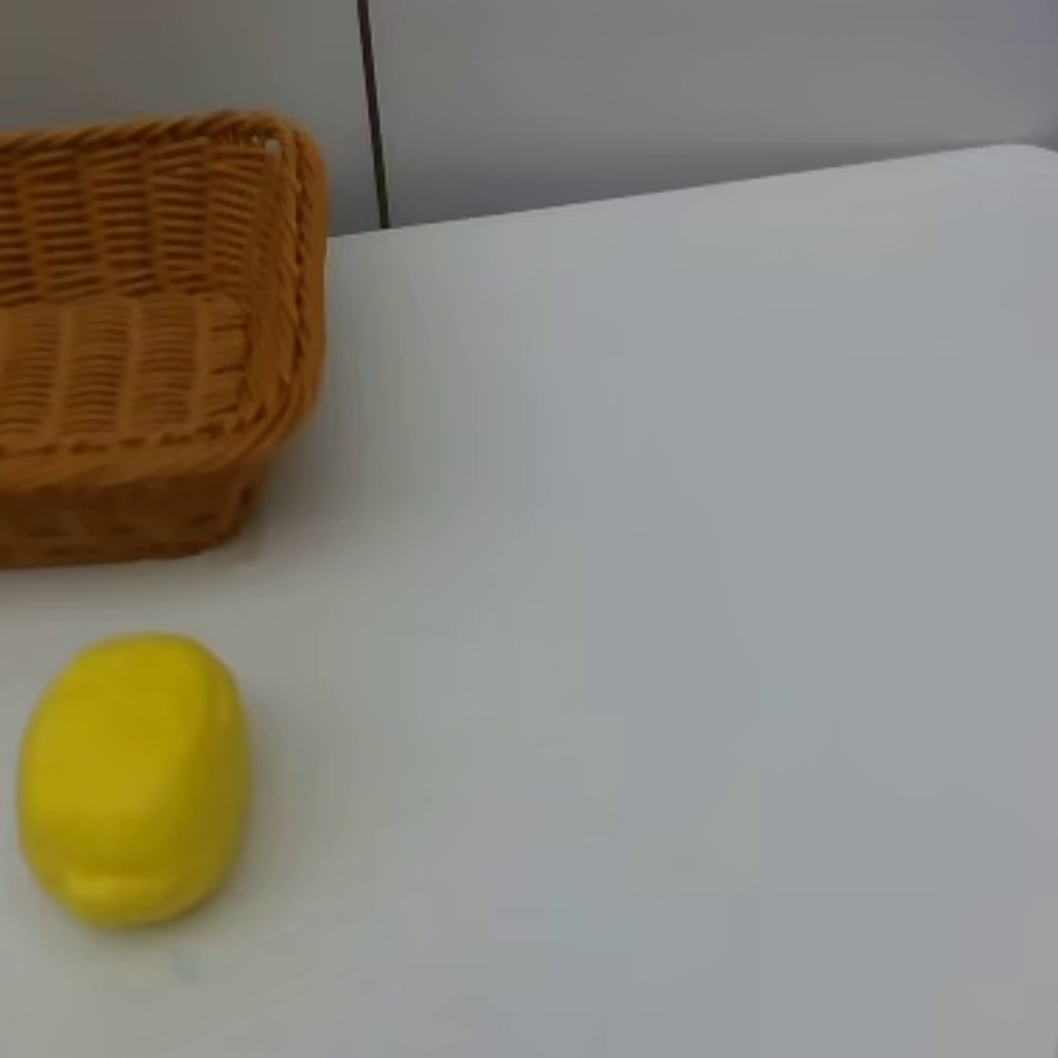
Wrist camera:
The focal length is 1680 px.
the lemon physical width: 61 mm.
the lemon depth estimate: 420 mm.
